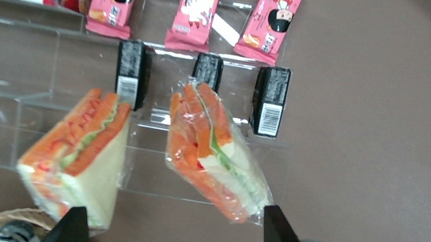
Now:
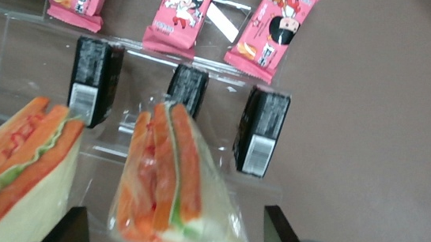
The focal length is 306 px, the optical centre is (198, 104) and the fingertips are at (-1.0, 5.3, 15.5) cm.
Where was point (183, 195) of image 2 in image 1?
[217, 132]
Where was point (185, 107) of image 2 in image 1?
[208, 84]
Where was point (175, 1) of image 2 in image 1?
[189, 6]
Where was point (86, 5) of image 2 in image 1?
[117, 18]
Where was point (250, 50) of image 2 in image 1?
[254, 40]
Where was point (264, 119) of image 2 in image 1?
[271, 89]
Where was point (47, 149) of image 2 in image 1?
[109, 122]
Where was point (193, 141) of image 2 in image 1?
[218, 103]
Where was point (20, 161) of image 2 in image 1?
[93, 130]
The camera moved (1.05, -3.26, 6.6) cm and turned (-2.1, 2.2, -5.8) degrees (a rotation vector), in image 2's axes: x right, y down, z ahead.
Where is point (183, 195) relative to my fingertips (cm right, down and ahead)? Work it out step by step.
Same point in image 1: (217, 132)
Lens distortion: small
Without the rotation = (217, 132) rotated by (2.1, -2.2, 5.8) degrees = (203, 122)
Parallax in y = 122 - 195 = -73 px
Pixels from centre = 122 - 104 = 18 px
Depth = (focal length · move down - pixels from centre · move ahead) / parallax = (306 · (-3.26) - 18 · 6.6) / (-73) = (-997.56 - 118.8) / (-73) = -1116.36 / (-73) = 15.3 cm
Right of the camera = (x - centre x) · depth / focal length = (183 - 198) · 15.3 / 306 = -0.8 cm
Down from the camera = (y - centre y) · depth / focal length = (195 - 104) · 15.3 / 306 = 4.5 cm
Offset = (right, down, depth) - fingertips = (-0.8, 4.5, 15.3) - (-1.0, 5.3, 15.5) = (0.2, -0.8, -0.2) cm
Is that point where the fingertips would close? yes
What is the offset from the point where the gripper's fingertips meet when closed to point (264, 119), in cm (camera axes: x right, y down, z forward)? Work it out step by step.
Same point in image 1: (271, 89)
Lens distortion: small
Without the rotation = (271, 89) rotated by (2.1, -2.2, 5.8) degrees = (261, 85)
Parallax in y = 85 - 119 = -34 px
Pixels from centre = 85 - 104 = -19 px
Depth = (focal length · move down - pixels from centre · move ahead) / parallax = (306 · (-3.26) - (-19) · 6.6) / (-34) = (-997.56 - (-125.4)) / (-34) = -872.16 / (-34) = 25.7 cm
Right of the camera = (x - centre x) · depth / focal length = (264 - 198) · 25.7 / 306 = 5.5 cm
Down from the camera = (y - centre y) · depth / focal length = (119 - 104) · 25.7 / 306 = 1.3 cm
Offset = (right, down, depth) - fingertips = (5.5, 1.3, 25.7) - (-1.0, 5.3, 15.5) = (6.5, -4.0, 10.2) cm
Is that point where the fingertips would close? no
